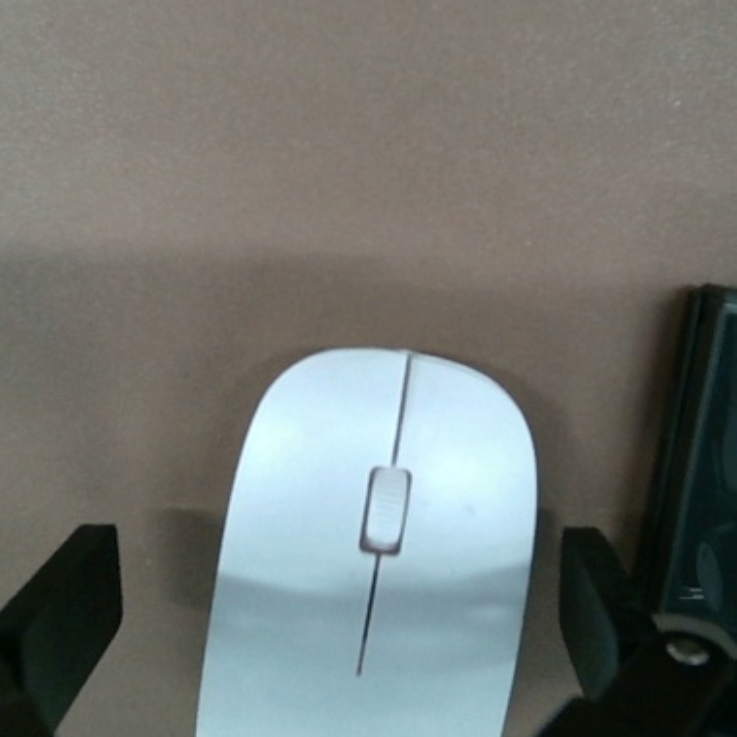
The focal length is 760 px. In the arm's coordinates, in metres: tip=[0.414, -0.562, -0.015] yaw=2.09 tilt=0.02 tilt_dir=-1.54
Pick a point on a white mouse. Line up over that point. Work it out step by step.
White mouse: at (368, 609)
Where the gripper would land: (341, 586)
Offset right in the image ≈ 0.007 m
Offset up in the image ≈ 0.012 m (measured parallel to the ground, though from here the point appears below the landing spot)
Image right, in the arm's axes = (cos(yaw), sin(yaw)) = (cos(2.09), sin(2.09)) = (-0.496, 0.868)
Image up, in the arm's axes = (-sin(yaw), cos(yaw)) = (-0.868, -0.496)
Move = offset right × image right + offset up × image up = 0.007 × (-0.496, 0.868) + 0.012 × (-0.868, -0.496) = (-0.014, 0.000) m
Goal = tip + move = (0.414, -0.562) + (-0.014, 0.000) = (0.400, -0.562) m
Length of the move = √((-0.014)² + 0.000²) = 0.014 m
Lined up to begin with (within 0.02 m)? 0.014 < 0.02, so yes
